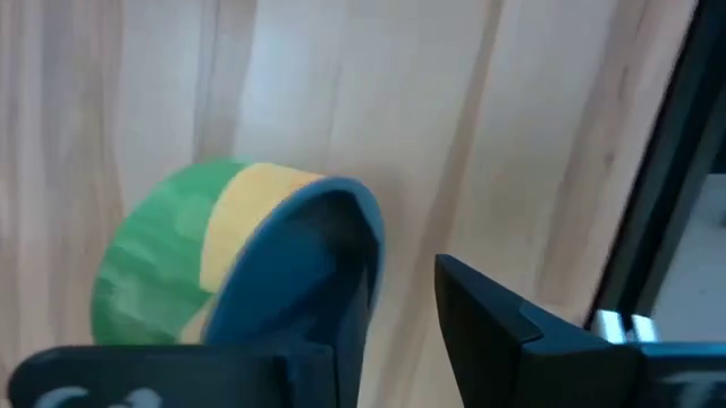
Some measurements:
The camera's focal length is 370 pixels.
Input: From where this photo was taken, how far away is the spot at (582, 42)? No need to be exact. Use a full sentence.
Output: The spot at (582, 42) lies at roughly 109 millimeters from the camera.
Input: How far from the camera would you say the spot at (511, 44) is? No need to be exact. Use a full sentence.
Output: The distance between the lens and the spot at (511, 44) is 110 millimeters.
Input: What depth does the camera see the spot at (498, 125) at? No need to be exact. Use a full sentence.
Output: As far as I can tell, the spot at (498, 125) is 115 millimeters from the camera.
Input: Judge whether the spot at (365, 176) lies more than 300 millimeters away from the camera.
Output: No
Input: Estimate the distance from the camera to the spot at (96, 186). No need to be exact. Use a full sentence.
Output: The image puts the spot at (96, 186) at a depth of 125 millimeters.
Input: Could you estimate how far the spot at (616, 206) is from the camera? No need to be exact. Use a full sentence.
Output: The scene depth at the spot at (616, 206) is 119 millimeters.
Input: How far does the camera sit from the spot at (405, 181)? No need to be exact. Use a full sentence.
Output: Looking through the camera, the spot at (405, 181) is about 121 millimeters away.
